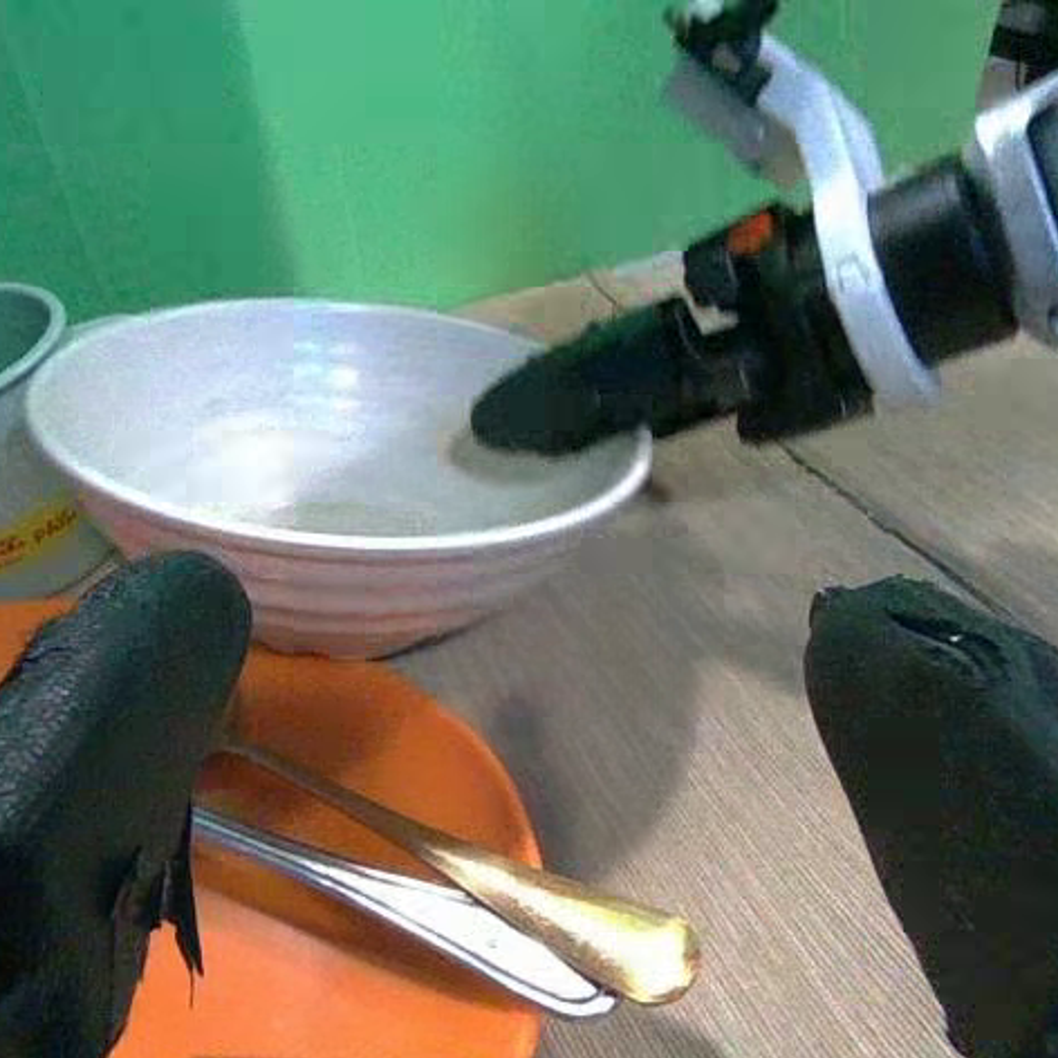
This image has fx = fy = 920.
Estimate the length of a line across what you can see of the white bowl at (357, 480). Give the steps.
Physical span ≈ 13.3 cm
Opposite edges: (47, 455), (622, 503)
Apparent span = √((622 - 47)² + (503 - 455)²) = 577 px
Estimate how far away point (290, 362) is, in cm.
30.9
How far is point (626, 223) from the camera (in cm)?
43.4
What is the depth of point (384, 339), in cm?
31.1
